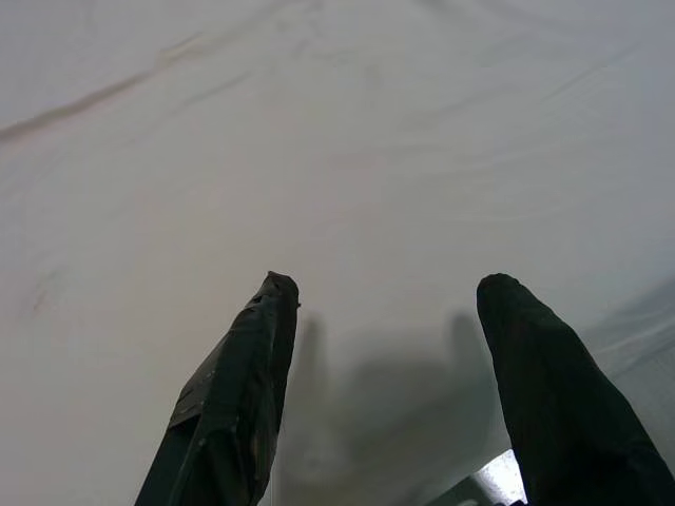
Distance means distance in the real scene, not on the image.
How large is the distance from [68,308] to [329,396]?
11.6 centimetres

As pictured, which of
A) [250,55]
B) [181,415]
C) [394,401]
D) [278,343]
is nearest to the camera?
[181,415]

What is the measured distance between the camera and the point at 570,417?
6.3 centimetres

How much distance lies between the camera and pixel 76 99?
0.24 m

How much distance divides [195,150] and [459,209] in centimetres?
12.4

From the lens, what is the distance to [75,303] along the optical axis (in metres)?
0.18

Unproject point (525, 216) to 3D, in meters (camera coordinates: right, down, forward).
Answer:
(0.070, -0.013, 0.161)

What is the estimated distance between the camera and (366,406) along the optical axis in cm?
13.9

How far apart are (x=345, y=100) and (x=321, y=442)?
0.14 m

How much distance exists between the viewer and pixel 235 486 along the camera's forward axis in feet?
0.21

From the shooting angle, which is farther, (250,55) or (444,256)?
(250,55)

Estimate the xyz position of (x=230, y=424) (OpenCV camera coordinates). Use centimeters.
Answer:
(-1.6, 2.5, 6.2)

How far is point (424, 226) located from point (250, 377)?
10.9 centimetres

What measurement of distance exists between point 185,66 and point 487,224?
0.18 metres

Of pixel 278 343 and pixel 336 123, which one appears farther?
pixel 336 123

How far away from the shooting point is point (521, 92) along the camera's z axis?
0.19 metres

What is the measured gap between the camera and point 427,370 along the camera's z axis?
138mm

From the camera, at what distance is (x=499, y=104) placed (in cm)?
18.5

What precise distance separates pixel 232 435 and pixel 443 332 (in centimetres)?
9.5

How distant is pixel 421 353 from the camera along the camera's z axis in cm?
14.1

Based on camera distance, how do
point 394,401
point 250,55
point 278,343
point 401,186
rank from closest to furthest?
point 278,343
point 394,401
point 401,186
point 250,55

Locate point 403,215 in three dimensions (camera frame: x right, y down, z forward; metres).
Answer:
(0.025, -0.014, 0.167)

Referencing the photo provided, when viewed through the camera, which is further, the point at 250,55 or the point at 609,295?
the point at 250,55
